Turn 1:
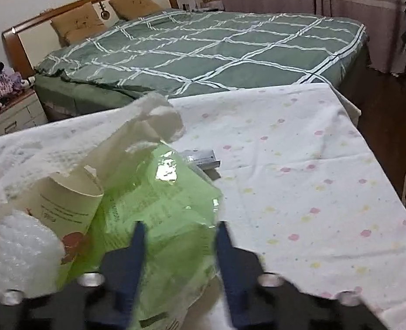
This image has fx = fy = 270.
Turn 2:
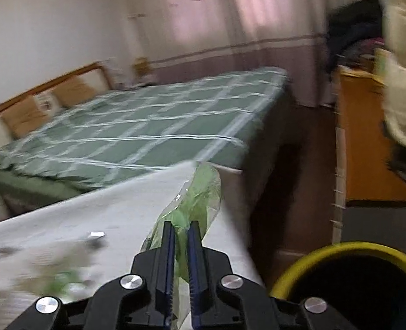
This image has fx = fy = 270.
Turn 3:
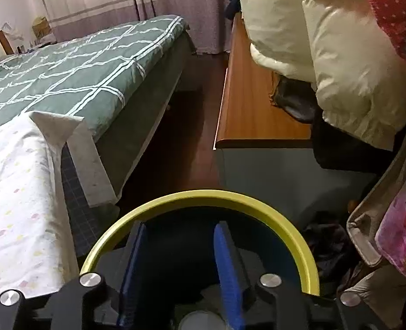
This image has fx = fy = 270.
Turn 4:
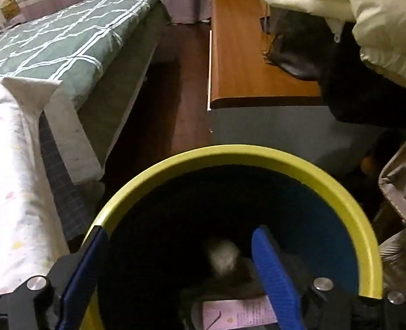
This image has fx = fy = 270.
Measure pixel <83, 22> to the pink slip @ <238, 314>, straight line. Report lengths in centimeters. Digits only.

151.3

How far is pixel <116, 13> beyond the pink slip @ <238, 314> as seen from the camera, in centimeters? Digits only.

87.8

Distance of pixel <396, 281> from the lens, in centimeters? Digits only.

28.6

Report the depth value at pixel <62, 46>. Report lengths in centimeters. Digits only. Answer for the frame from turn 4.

95.1

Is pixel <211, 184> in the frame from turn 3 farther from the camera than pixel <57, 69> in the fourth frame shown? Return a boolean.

True

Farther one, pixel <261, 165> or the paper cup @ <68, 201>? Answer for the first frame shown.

pixel <261, 165>

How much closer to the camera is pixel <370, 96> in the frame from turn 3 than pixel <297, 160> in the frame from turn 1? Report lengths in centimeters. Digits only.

11.6

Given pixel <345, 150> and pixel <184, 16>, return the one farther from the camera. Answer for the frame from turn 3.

pixel <184, 16>

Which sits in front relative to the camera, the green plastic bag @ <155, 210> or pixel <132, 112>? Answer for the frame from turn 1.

green plastic bag @ <155, 210>

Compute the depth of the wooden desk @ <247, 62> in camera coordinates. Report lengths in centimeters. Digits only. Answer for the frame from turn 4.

63.0

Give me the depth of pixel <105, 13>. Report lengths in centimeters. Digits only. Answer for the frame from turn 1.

213.8

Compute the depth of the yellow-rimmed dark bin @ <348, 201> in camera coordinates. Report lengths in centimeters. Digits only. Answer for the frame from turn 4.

19.8

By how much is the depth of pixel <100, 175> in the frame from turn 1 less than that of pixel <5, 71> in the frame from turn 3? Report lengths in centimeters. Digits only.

163.6

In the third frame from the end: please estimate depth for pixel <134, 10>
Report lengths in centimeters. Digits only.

311.0

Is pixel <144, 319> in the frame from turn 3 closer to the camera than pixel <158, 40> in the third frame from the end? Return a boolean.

True

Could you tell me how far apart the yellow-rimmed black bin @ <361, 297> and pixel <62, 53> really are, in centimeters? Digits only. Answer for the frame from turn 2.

321.3

